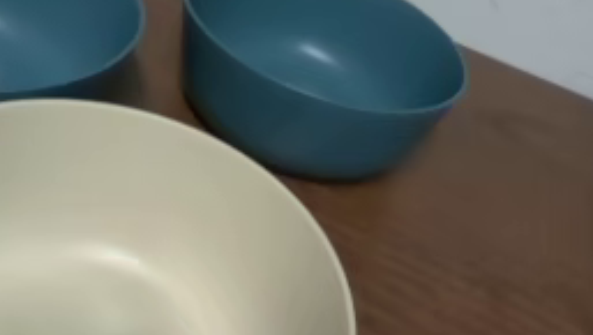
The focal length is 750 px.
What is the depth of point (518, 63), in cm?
60.6
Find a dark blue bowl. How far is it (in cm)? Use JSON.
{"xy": [324, 70], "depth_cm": 49.2}
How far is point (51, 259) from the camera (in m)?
0.29
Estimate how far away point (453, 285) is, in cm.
37.2
